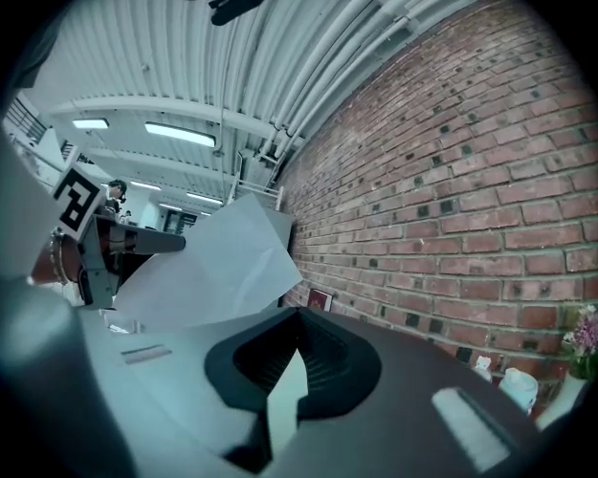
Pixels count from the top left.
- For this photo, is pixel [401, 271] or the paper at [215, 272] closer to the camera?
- The nearer one is the paper at [215, 272].
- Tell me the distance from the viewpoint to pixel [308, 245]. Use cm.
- Somewhere near 102.3 centimeters.
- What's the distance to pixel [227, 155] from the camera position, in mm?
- Pixel [227, 155] sits about 2366 millimeters away.
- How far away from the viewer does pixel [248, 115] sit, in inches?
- 59.1 inches from the camera.
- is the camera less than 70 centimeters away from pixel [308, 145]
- no
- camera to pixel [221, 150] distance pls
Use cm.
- The depth is 191.7 centimeters.
